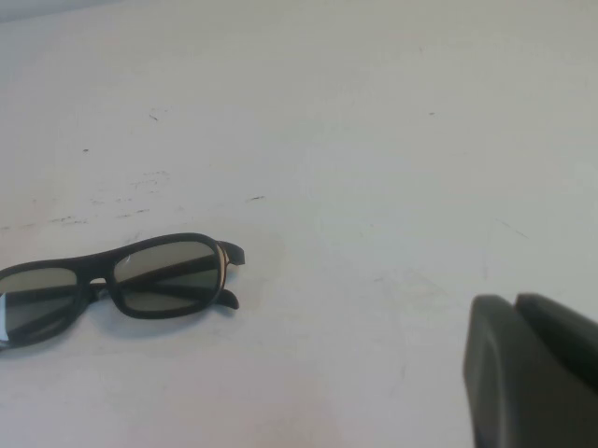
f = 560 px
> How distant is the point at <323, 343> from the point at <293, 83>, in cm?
about 29 cm
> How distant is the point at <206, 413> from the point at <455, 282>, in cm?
about 15 cm
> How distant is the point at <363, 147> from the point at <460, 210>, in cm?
about 10 cm
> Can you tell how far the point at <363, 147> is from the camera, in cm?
about 42 cm
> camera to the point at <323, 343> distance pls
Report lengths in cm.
about 29 cm
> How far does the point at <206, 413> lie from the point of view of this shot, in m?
about 0.26 m
